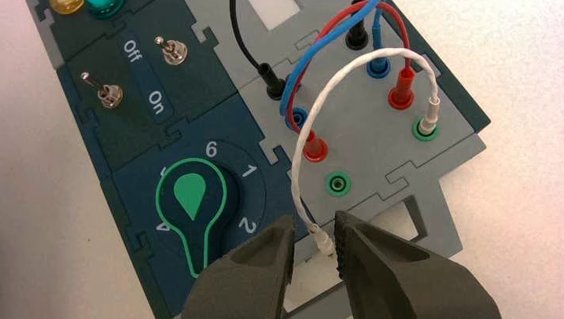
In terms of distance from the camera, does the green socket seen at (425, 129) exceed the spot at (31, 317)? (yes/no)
no

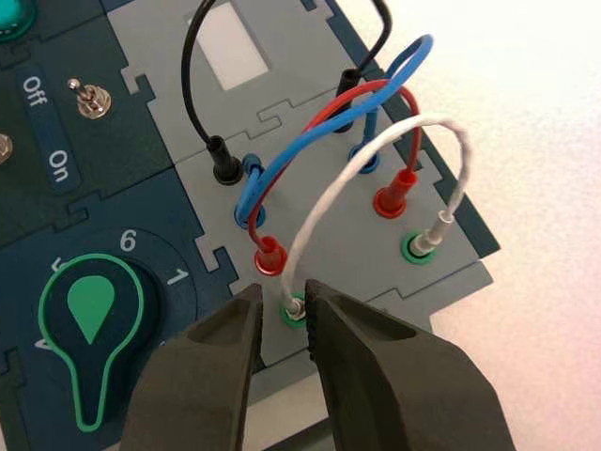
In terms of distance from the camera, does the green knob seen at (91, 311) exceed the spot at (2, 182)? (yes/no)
no

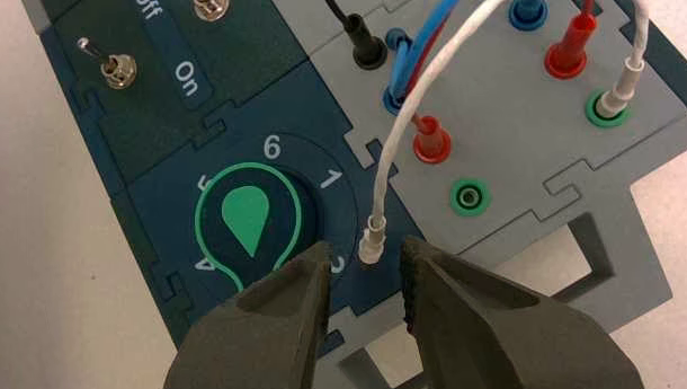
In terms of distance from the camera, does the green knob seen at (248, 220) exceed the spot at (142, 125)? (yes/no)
no

